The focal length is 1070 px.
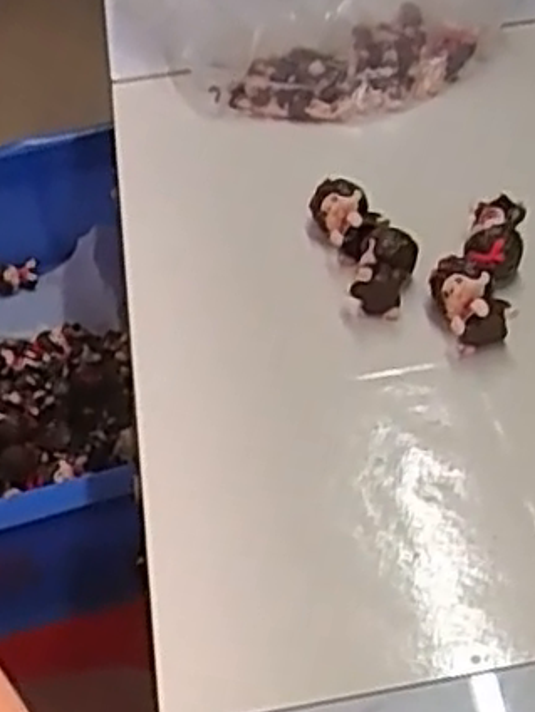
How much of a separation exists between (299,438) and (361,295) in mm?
71

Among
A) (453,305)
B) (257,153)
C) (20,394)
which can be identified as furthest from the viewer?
(20,394)

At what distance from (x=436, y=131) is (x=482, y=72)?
5.8 cm

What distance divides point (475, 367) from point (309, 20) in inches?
9.49

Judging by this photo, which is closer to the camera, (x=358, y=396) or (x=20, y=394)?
(x=358, y=396)

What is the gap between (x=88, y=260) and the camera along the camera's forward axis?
0.92 meters

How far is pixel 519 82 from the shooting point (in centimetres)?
60.2

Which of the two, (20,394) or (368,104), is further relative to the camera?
(20,394)

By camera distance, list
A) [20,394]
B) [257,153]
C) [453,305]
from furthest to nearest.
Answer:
[20,394] > [257,153] > [453,305]

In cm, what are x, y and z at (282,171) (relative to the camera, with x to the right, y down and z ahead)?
(0.8, -9.1, 52.8)

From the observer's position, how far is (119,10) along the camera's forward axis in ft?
2.28

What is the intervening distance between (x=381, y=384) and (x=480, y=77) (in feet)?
0.78

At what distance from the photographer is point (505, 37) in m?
0.63

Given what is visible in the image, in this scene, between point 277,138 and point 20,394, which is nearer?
point 277,138

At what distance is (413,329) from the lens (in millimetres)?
449

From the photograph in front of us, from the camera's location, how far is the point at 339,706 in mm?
330

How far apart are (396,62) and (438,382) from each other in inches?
8.78

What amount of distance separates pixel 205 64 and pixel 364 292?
0.692 ft

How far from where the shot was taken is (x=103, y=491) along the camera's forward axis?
2.005 ft

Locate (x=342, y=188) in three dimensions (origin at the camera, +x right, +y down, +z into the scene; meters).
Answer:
(0.034, -0.076, 0.486)

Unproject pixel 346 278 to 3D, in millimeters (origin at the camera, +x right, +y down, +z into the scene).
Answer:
(35, -35, 479)

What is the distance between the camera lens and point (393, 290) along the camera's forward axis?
1.459ft

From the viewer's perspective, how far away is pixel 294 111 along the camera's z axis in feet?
1.87
